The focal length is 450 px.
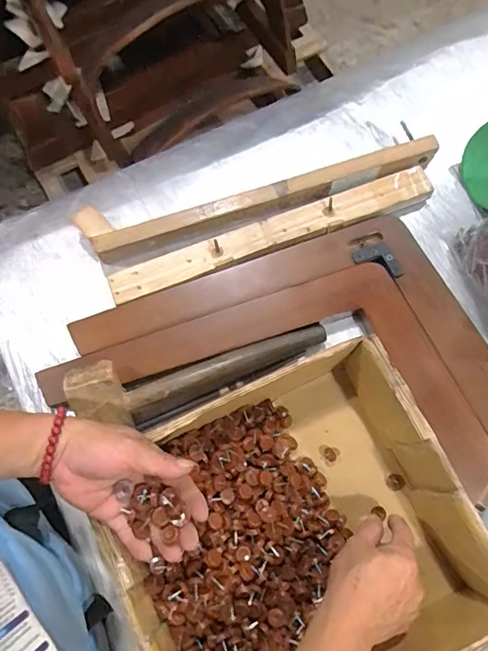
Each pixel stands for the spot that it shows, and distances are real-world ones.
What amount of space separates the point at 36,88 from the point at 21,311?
29.32 inches

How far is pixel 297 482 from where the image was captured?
0.501 m

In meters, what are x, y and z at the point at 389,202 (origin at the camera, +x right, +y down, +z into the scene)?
(0.196, -0.165, 0.608)

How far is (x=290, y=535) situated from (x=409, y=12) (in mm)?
1720

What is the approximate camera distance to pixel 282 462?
51.7 cm

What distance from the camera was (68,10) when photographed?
93.1cm

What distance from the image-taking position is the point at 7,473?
0.377 metres

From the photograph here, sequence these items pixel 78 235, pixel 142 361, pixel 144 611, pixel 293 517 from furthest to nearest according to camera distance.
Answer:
pixel 78 235, pixel 142 361, pixel 293 517, pixel 144 611

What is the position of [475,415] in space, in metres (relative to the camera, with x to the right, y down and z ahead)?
(0.267, 0.103, 0.519)

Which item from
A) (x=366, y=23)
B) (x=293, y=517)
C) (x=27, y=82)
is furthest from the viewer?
(x=366, y=23)

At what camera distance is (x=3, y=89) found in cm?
105.0

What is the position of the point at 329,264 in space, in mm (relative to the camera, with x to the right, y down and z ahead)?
(110, -78, 578)

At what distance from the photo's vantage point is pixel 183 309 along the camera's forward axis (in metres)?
0.565

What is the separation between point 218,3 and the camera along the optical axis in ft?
3.538

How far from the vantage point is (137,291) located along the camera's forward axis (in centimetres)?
57.5

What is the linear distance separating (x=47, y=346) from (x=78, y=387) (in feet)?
0.498

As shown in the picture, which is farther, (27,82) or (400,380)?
(27,82)

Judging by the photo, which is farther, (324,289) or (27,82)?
(27,82)

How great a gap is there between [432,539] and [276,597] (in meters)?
0.184

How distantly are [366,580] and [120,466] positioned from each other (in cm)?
23.6

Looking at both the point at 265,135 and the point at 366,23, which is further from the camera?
the point at 366,23

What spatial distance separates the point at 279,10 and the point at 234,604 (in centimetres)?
127.9

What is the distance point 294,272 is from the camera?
577 millimetres
